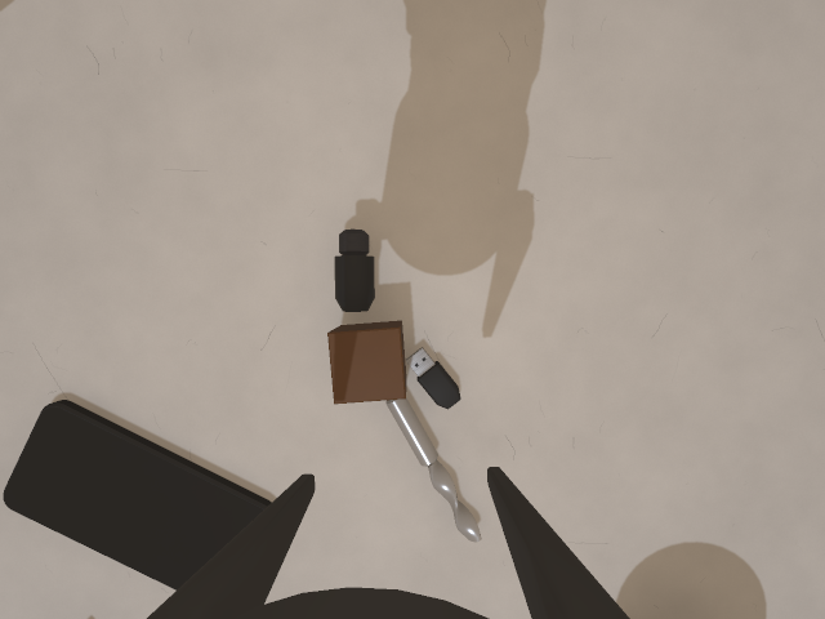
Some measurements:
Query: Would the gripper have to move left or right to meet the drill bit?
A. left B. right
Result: B
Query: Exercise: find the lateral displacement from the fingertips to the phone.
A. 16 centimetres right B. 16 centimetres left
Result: B
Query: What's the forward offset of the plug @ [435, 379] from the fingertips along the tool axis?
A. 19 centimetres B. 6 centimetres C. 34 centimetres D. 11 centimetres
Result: B
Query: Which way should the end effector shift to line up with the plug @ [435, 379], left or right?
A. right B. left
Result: A
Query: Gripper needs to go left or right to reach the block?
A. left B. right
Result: A
